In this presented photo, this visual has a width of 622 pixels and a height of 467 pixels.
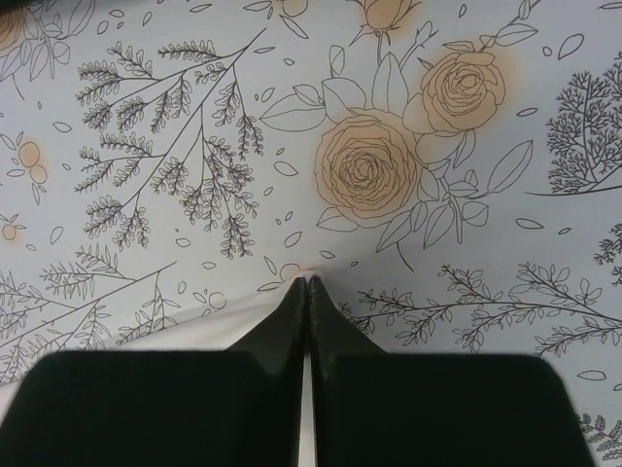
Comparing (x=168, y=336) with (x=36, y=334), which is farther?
(x=36, y=334)

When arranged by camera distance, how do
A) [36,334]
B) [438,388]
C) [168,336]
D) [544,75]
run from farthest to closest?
[36,334], [168,336], [544,75], [438,388]

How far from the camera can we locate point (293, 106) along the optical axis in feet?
0.469

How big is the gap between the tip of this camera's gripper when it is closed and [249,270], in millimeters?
27

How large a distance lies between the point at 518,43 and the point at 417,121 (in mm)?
39

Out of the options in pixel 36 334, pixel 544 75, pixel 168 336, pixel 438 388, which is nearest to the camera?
pixel 438 388

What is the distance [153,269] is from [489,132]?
0.147 metres

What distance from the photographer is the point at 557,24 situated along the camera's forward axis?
0.118 metres

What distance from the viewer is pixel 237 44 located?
0.471ft

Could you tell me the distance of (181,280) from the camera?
6.63 inches

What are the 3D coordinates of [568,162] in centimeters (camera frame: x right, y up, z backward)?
(8.4, 2.5, -12.4)

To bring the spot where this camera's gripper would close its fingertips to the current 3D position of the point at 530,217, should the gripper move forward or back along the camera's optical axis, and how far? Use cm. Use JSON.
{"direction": "back", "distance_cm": 2.0}

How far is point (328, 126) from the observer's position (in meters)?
0.141

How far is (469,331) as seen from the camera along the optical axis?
142 millimetres

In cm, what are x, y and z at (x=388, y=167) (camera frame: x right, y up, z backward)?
(2.8, 2.5, -13.8)

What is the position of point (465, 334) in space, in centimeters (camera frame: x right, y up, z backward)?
(5.8, -3.6, -14.2)

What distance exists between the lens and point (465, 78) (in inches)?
5.00

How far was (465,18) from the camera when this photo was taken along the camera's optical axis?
0.124m

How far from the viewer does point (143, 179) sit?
0.164 metres

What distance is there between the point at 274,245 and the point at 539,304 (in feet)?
0.328

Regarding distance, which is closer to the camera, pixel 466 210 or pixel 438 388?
pixel 438 388

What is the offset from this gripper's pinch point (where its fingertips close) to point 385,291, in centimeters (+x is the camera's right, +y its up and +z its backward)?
(3.0, -0.1, 0.2)

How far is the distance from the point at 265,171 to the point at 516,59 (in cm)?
9.4

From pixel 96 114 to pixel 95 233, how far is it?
0.175 ft

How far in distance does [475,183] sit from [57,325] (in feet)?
0.672

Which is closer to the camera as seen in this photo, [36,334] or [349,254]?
[349,254]

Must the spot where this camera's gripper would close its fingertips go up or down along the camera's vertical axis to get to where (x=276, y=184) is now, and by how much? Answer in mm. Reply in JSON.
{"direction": "up", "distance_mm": 40}
